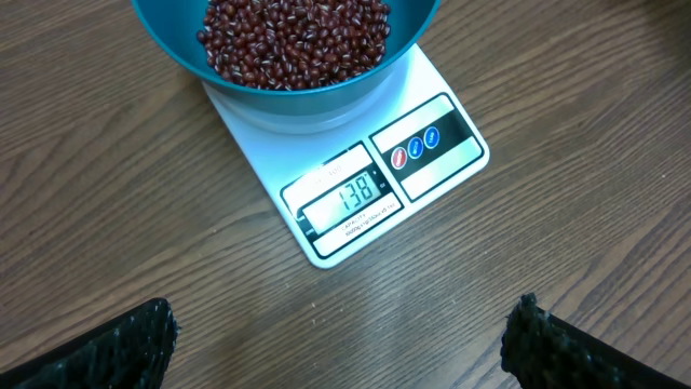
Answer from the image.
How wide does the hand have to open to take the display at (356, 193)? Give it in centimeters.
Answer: 2.0cm
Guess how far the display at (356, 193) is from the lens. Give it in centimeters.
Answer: 24.0cm
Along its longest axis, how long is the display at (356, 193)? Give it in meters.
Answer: 0.051m
